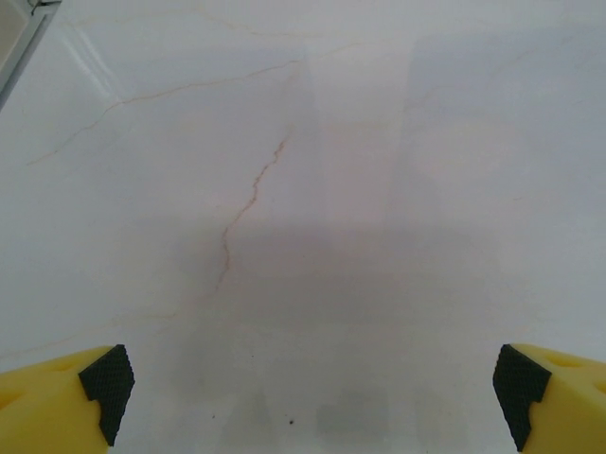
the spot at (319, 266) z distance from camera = 17.9cm
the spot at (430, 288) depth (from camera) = 16.8cm
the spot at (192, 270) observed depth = 18.6cm
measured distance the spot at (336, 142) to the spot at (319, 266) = 7.5cm
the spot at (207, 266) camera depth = 18.6cm
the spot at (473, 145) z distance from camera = 20.1cm
